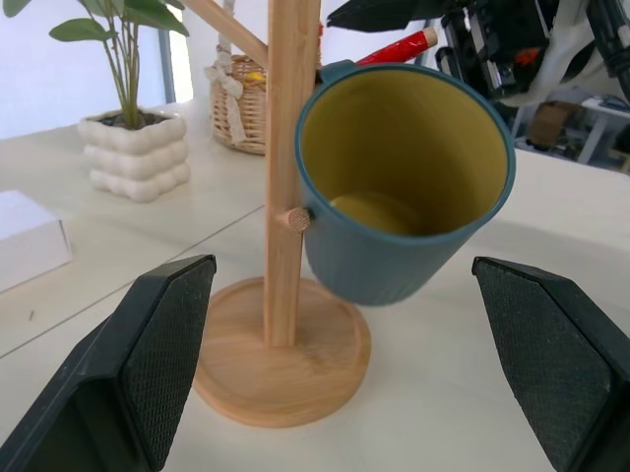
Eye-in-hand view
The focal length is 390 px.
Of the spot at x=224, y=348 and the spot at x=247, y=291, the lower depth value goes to the spot at x=224, y=348.
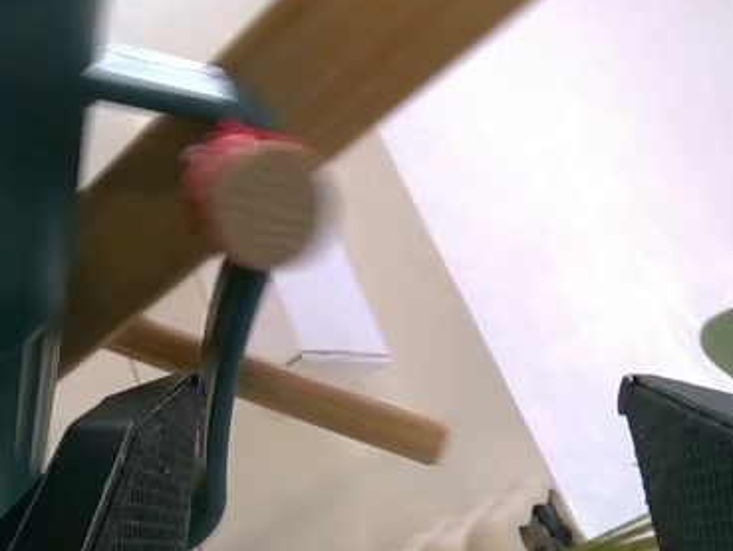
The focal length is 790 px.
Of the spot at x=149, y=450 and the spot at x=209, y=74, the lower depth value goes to the spot at x=149, y=450.
